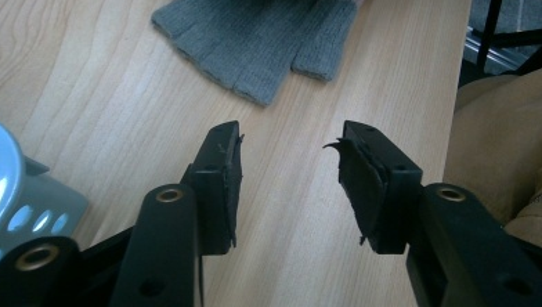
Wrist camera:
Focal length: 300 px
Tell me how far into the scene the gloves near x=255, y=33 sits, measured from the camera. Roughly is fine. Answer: About 0.19 meters
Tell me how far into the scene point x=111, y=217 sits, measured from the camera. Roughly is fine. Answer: About 0.15 meters
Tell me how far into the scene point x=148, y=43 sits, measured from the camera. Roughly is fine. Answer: About 0.18 meters
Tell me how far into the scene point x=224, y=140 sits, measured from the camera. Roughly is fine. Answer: About 0.10 meters
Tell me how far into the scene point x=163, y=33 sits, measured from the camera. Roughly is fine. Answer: About 0.19 meters
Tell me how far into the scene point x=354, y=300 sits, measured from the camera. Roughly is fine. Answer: About 0.16 meters
